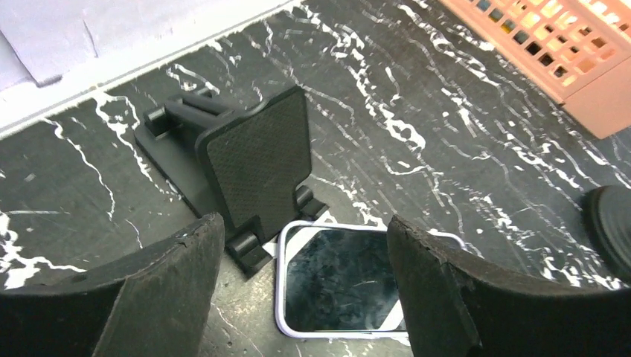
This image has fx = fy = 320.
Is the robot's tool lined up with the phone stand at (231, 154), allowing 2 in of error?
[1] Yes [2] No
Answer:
1
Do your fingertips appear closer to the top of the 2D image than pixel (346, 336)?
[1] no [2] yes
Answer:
2
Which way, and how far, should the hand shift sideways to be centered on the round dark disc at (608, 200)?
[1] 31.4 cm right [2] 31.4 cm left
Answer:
1
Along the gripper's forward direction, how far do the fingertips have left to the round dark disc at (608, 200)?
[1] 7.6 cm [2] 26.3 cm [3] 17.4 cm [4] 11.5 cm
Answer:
4
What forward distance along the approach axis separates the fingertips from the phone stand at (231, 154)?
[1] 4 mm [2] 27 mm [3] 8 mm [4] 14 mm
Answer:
2
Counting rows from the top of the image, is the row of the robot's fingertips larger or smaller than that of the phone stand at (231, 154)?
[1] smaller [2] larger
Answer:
2
